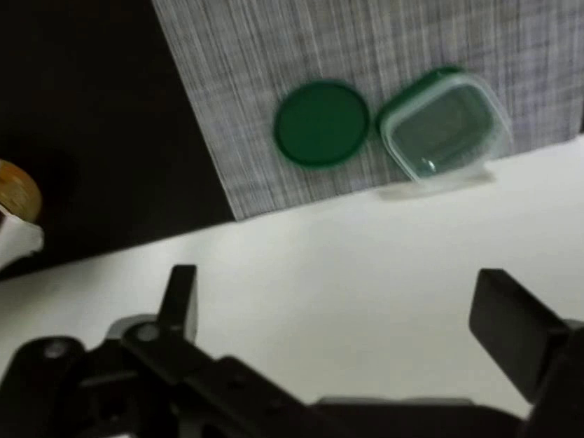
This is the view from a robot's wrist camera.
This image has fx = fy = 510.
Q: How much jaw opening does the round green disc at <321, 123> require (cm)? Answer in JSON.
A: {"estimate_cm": 8.5}
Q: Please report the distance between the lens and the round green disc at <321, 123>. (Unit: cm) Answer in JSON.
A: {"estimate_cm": 46.2}
